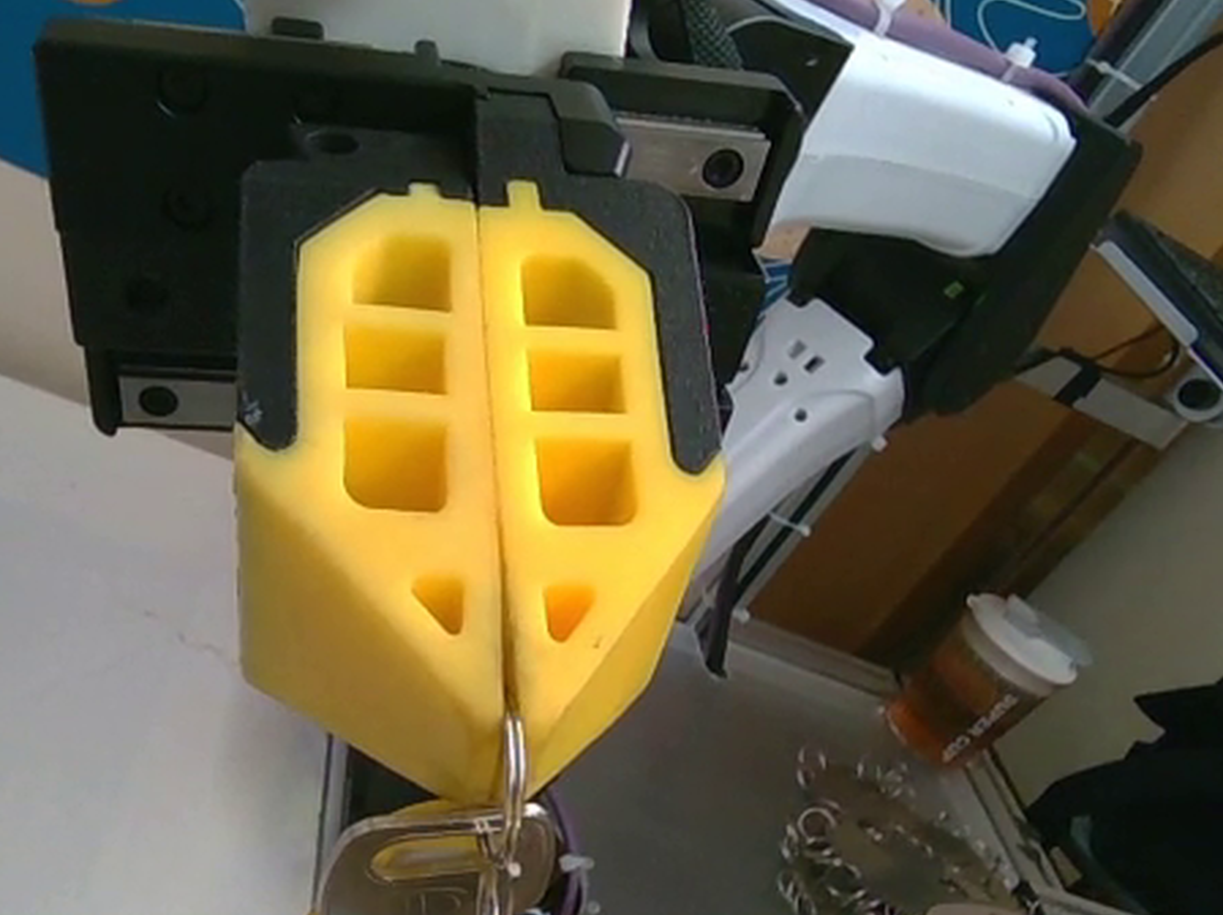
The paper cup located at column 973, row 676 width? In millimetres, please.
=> 82mm
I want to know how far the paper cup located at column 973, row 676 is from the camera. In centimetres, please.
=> 82.3cm
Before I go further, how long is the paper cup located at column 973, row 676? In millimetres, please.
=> 142mm
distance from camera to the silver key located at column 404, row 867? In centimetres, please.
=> 11.1cm
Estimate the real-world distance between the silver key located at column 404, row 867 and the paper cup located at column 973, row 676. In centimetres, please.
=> 81.4cm
